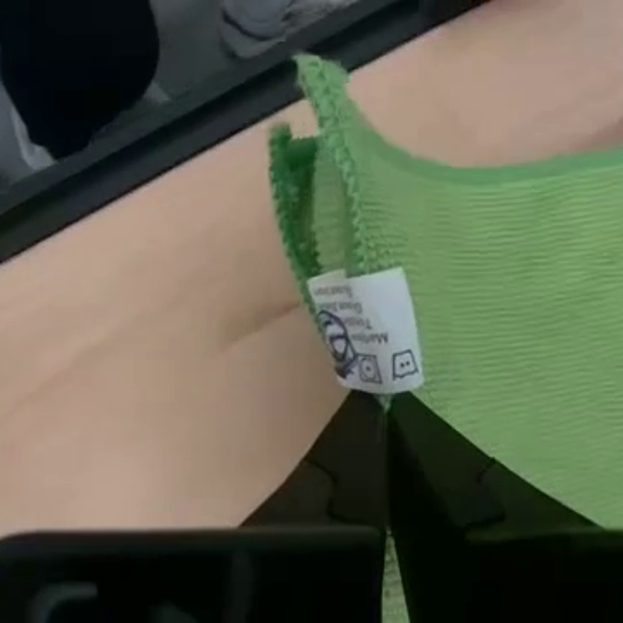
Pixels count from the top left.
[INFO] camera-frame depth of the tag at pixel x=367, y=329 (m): 0.101
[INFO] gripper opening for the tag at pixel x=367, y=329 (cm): 1.7
